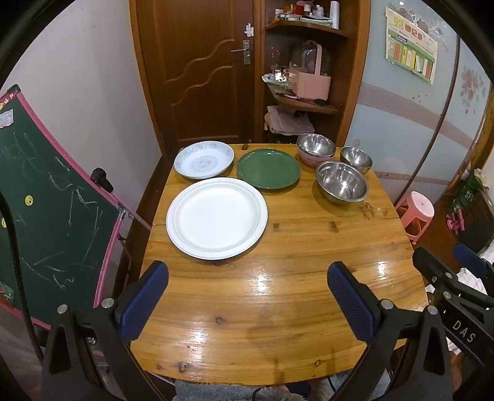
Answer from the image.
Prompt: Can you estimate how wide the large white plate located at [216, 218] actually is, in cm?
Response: 22.8 cm or so.

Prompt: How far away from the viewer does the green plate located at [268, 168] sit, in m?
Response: I'd estimate 0.526 m.

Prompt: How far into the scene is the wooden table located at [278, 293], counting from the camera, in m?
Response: Its depth is about 0.322 m.

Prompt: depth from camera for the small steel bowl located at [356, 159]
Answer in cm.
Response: The depth is 51.3 cm.

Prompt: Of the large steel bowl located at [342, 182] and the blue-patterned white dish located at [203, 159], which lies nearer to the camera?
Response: The large steel bowl is nearer.

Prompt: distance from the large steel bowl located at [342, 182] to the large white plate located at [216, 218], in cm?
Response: ~35.5 cm

